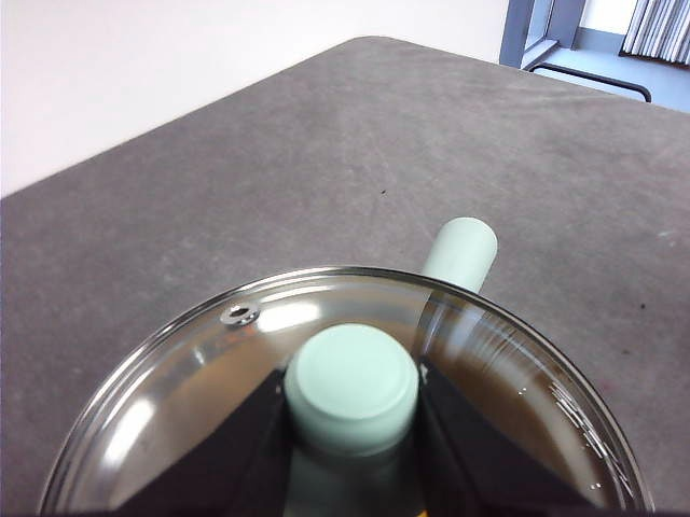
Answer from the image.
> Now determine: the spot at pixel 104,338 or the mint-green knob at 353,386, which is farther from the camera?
spot at pixel 104,338
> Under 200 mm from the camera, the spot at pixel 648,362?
No
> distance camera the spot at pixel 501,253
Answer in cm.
42.2
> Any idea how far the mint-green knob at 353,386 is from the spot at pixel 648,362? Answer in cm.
31.1
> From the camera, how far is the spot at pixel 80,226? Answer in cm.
44.4
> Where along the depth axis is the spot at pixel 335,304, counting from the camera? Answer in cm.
18.4
